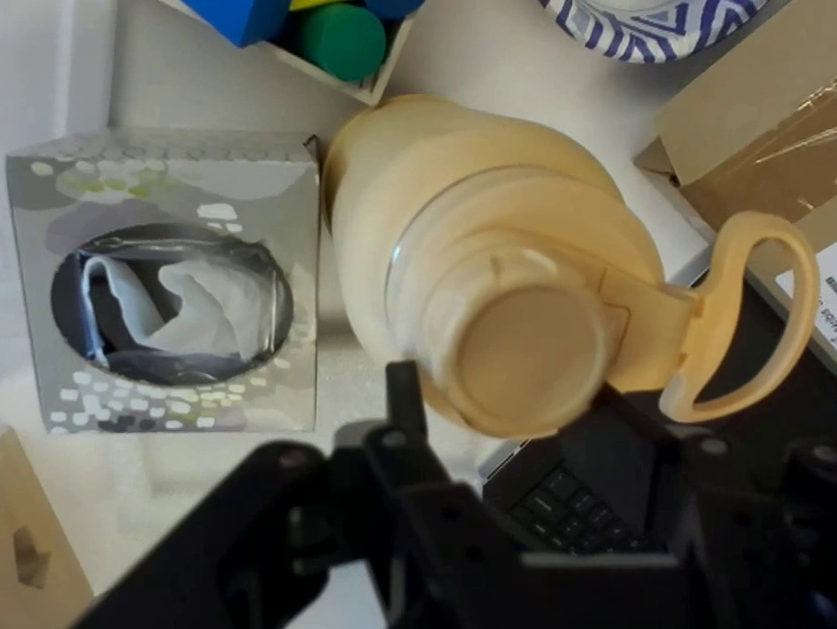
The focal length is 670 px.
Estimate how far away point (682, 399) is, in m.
0.187
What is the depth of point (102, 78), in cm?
33.6
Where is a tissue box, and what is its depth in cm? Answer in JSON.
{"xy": [166, 216], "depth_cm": 24.9}
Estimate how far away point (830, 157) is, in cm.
32.9
